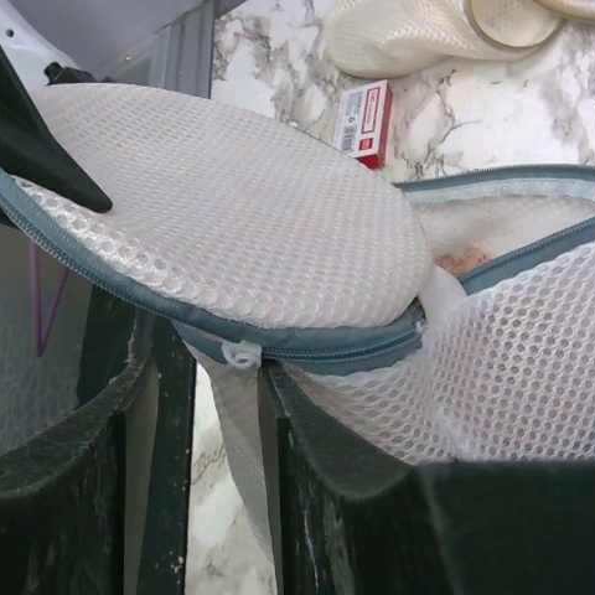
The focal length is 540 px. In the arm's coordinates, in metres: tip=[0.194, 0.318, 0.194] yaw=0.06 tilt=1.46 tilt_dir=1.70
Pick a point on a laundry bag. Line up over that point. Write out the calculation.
Laundry bag: pixel (435, 294)
Going straight down, the gripper lands at: (402, 492)
Gap right in the picture ≈ 0.059 m
Gap up in the picture ≈ 0.021 m
Picture right, in the arm's axes = (cos(yaw), sin(yaw)) = (cos(0.06), sin(0.06)) = (0.998, 0.060)
Picture up, in the arm's axes = (-sin(yaw), cos(yaw)) = (-0.060, 0.998)
Move = gap right · picture right + gap up · picture up = 0.059 · (0.998, 0.060) + 0.021 · (-0.060, 0.998) = (0.058, 0.024) m
New position = tip + move = (0.194, 0.318) + (0.058, 0.024) = (0.252, 0.342) m
Distance to move = √(0.058² + 0.024²) = 0.063 m
Lined up before moving (within 0.02 m)? 0.063 ≥ 0.02, so no
